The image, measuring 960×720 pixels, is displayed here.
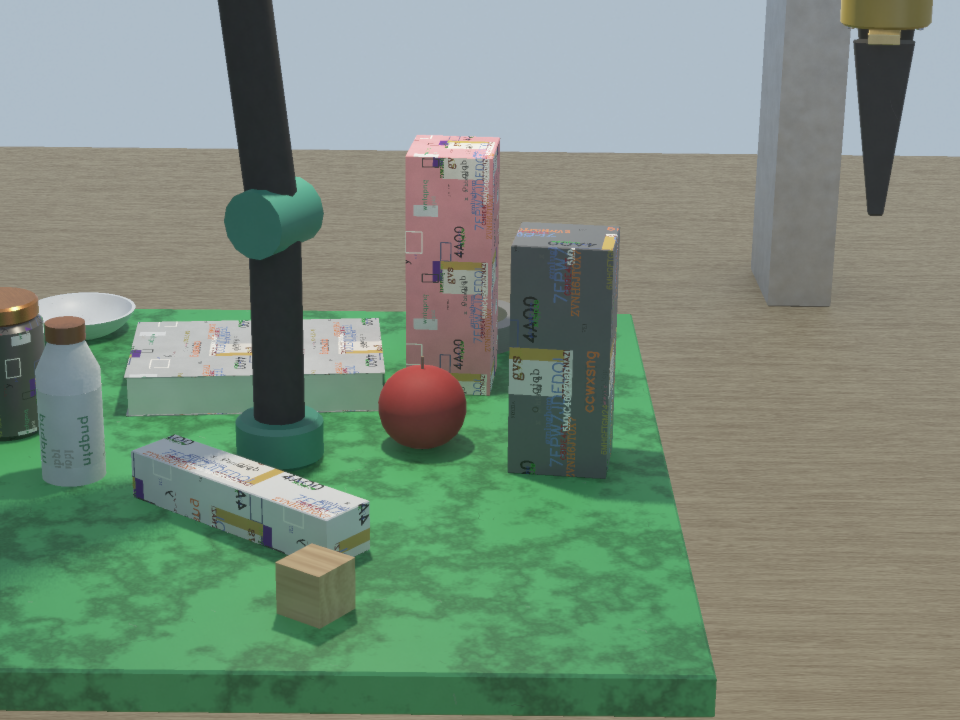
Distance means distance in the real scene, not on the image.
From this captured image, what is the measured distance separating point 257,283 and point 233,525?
19.4 cm

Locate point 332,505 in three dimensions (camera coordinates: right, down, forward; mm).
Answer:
(-103, 101, 1353)

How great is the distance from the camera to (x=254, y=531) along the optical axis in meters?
1.380

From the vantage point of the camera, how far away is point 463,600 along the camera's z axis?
130.1 centimetres

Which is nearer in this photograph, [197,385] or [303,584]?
[303,584]

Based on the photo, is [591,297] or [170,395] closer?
[591,297]

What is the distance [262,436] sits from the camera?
4.904 ft

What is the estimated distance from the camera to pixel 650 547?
1.384 metres

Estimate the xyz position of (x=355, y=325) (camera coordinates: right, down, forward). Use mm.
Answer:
(-111, -31, 1740)

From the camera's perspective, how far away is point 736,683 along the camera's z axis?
2854 millimetres

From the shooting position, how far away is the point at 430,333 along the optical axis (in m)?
1.657

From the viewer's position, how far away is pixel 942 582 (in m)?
3.182

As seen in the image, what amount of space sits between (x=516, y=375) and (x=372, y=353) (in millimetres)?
222

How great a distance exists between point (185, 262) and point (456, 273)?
331.3 centimetres

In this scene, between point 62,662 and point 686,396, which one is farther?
point 686,396

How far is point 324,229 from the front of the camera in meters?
5.171

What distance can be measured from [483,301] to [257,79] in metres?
0.317
